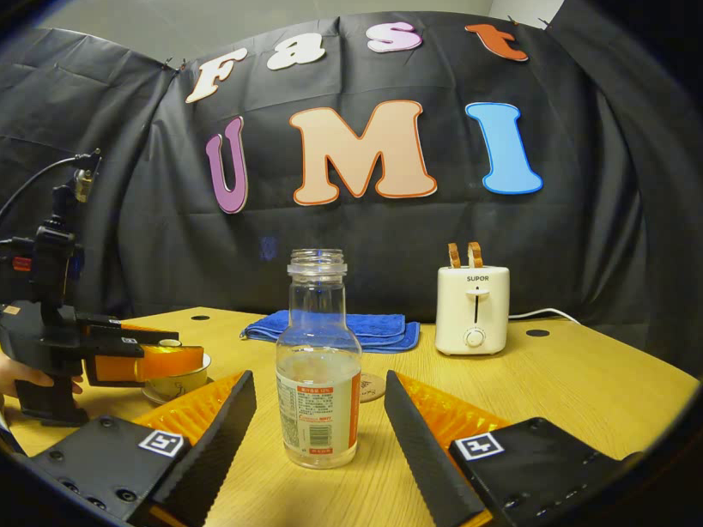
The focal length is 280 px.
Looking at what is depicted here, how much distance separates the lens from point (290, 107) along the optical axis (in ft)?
2.298

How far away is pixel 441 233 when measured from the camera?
63.5 cm

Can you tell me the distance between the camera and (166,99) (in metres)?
0.841

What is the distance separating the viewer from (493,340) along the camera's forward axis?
39.2 cm

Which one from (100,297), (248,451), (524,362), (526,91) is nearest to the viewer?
(248,451)

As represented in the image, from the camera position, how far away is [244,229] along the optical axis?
0.755 m

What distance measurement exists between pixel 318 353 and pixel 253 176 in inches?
28.92

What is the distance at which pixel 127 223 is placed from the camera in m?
0.856

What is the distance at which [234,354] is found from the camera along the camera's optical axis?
437 mm

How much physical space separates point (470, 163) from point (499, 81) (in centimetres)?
35.5

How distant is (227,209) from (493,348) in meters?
0.794

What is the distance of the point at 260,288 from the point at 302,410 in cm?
65.3

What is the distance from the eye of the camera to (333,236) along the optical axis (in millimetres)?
695

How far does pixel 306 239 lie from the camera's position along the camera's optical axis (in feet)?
2.345

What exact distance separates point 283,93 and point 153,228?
73.5 cm

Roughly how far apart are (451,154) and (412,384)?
0.657 m

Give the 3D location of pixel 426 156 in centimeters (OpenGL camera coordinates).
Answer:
(19.4, 30.4, -62.6)

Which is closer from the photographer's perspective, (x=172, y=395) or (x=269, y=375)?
(x=172, y=395)

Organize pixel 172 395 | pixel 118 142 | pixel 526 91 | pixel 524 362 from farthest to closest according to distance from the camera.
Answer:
pixel 118 142, pixel 526 91, pixel 524 362, pixel 172 395

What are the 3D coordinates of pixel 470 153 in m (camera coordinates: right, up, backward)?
(0.311, 0.314, -0.599)

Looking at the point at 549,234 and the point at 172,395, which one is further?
the point at 549,234

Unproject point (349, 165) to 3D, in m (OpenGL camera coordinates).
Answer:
(-0.001, 0.289, -0.667)

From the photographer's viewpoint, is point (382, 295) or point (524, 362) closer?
point (524, 362)
